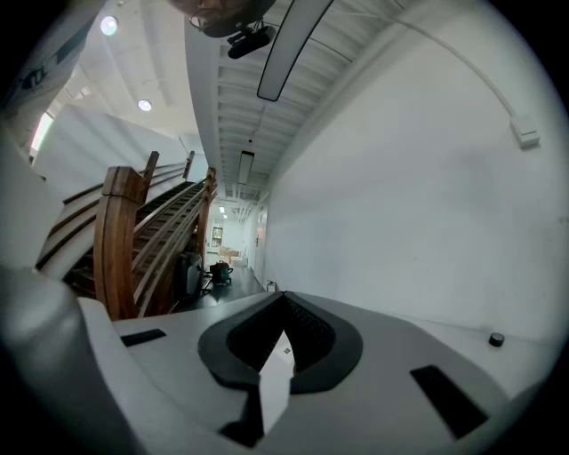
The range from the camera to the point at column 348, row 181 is 77.5 centimeters.
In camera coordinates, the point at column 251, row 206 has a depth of 418.4 centimeters.
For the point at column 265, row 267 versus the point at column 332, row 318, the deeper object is the point at column 265, row 267.
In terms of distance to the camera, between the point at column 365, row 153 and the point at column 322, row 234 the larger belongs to the point at column 322, row 234.
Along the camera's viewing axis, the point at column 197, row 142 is 299.3 centimeters out.
